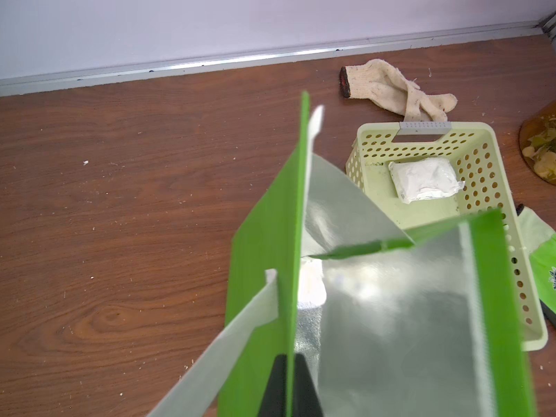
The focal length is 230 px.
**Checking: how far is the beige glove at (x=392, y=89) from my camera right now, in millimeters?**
about 451 millimeters

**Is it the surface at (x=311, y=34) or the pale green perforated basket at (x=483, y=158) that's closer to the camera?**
the pale green perforated basket at (x=483, y=158)

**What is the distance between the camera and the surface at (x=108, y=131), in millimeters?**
about 413 millimeters

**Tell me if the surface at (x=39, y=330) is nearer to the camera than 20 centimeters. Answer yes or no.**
no

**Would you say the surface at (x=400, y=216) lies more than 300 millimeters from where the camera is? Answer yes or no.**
yes

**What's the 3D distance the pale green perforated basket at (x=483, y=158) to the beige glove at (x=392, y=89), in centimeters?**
about 19.3 centimeters

